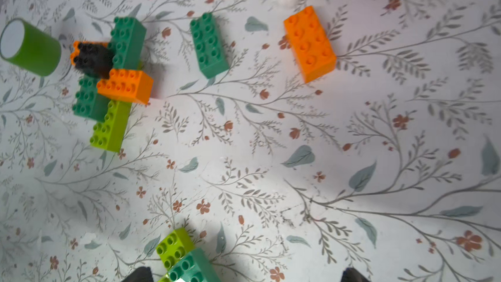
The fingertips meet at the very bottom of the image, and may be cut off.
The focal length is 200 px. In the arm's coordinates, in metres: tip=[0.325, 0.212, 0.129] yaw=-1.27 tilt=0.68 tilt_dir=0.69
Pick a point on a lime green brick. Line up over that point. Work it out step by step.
Lime green brick: pixel (176, 245)
Spot straight below the gripper: (280, 239)
Gap right in the image ≈ -0.112 m
Gap up in the image ≈ -0.009 m
Image right, in the arm's axes = (cos(yaw), sin(yaw)) = (cos(-1.27), sin(-1.27)) = (0.296, -0.955)
Image up, in the arm's axes = (-sin(yaw), cos(yaw)) = (0.955, 0.296)
Move = gap right · image right + gap up · image up = -0.112 · (0.296, -0.955) + (-0.009) · (0.955, 0.296) = (-0.042, 0.104) m
Target = tip + move = (0.325, 0.212) + (-0.042, 0.104) = (0.283, 0.316) m
Distance to move = √((-0.042)² + 0.104²) = 0.112 m
Lined up to begin with (within 0.02 m)? 0.112 ≥ 0.02, so no
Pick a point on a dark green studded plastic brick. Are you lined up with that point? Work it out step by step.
Dark green studded plastic brick: pixel (211, 56)
Spot straight below the gripper: (280, 239)
Gap right in the image ≈ -0.074 m
Gap up in the image ≈ 0.190 m
Image right, in the arm's axes = (cos(yaw), sin(yaw)) = (cos(-1.27), sin(-1.27)) = (0.296, -0.955)
Image up, in the arm's axes = (-sin(yaw), cos(yaw)) = (0.955, 0.296)
Move = gap right · image right + gap up · image up = -0.074 · (0.296, -0.955) + 0.190 · (0.955, 0.296) = (0.160, 0.127) m
Target = tip + move = (0.325, 0.212) + (0.160, 0.127) = (0.485, 0.339) m
Distance to move = √(0.160² + 0.127²) = 0.204 m
Lined up (within 0.02 m)? 0.204 ≥ 0.02, so no
